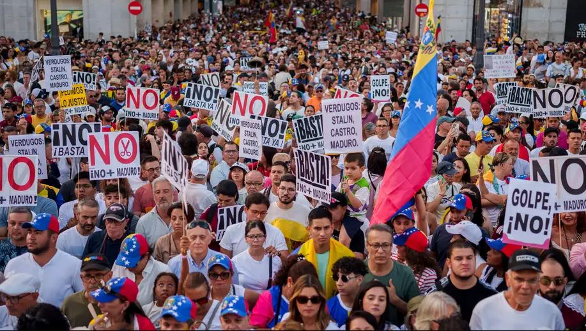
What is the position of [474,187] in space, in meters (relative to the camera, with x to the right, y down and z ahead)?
(2.01, 0.24, 9.58)

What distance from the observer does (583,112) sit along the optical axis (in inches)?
615

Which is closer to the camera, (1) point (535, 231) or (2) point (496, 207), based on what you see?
(1) point (535, 231)

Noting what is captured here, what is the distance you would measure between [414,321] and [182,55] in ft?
84.1

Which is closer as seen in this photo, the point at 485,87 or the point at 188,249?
the point at 188,249

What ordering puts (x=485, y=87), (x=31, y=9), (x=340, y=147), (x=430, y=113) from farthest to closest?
(x=31, y=9) → (x=485, y=87) → (x=340, y=147) → (x=430, y=113)

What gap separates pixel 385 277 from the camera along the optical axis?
726 cm

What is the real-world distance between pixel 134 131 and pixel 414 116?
3532 mm

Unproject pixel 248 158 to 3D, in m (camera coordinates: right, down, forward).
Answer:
(-0.70, -0.10, 13.53)

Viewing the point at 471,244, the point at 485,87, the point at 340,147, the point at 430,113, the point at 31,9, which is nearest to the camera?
the point at 471,244

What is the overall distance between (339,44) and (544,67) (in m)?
14.7

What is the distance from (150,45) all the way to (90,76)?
814 inches

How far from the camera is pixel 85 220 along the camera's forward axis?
28.9 ft

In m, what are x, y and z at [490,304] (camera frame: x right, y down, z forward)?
(1.47, 1.04, 6.45)

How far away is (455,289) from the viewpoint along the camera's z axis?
7.16 meters

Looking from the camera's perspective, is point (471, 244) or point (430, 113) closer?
point (471, 244)

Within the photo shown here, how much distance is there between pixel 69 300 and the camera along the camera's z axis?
730 centimetres

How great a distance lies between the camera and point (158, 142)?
13312mm

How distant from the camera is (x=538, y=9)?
41312mm

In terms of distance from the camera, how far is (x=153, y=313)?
7.30 m

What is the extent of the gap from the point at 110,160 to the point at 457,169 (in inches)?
167

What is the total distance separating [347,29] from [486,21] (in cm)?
920

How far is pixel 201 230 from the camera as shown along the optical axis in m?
7.89
